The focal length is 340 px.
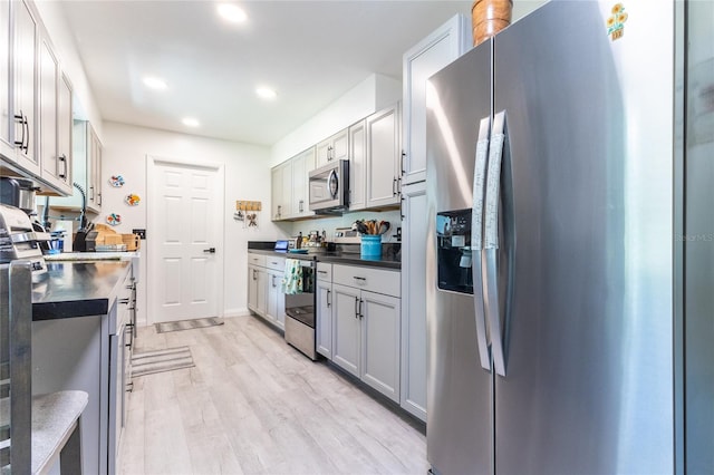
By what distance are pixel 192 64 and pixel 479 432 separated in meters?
3.14

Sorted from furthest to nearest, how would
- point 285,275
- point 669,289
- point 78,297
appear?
point 285,275 > point 78,297 > point 669,289

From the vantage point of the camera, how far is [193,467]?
5.32 ft

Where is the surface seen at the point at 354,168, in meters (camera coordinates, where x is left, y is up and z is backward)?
(0.03, 0.62, -3.12)

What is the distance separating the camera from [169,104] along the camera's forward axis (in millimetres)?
3543

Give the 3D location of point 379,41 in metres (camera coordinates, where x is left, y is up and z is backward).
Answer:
(-0.16, 1.41, -2.46)

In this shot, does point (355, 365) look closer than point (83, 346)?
No

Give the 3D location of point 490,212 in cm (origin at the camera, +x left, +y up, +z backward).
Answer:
(-43, 8, -111)

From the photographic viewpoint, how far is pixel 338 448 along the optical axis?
5.82ft

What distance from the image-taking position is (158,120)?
4.05m

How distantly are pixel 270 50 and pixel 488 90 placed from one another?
196cm

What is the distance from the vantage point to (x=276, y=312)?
12.5 ft

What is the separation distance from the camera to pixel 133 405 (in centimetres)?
221

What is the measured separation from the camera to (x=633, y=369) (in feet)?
2.74

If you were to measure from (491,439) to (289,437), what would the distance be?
1144mm

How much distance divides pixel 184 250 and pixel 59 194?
7.46 feet

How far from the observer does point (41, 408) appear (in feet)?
2.80

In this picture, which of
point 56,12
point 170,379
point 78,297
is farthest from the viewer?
point 170,379

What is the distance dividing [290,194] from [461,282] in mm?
3369

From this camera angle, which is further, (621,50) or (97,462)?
(97,462)

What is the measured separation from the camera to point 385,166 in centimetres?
273

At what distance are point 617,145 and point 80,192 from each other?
3710mm

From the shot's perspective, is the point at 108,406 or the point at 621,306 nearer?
the point at 621,306
